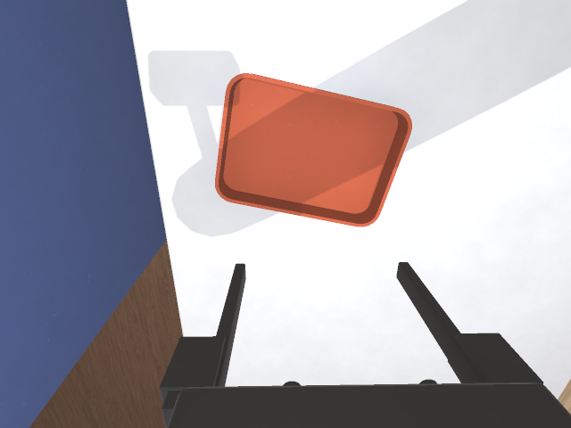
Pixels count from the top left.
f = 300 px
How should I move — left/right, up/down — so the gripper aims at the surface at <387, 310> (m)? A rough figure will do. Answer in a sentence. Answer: You'd go 0.13 meters to the right and 0.21 meters down.
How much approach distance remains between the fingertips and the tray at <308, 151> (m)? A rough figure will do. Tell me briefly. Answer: Around 0.21 meters to go.
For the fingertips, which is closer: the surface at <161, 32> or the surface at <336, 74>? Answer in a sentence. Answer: It would be the surface at <336, 74>.
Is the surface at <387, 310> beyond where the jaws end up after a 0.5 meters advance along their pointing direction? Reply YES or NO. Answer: NO
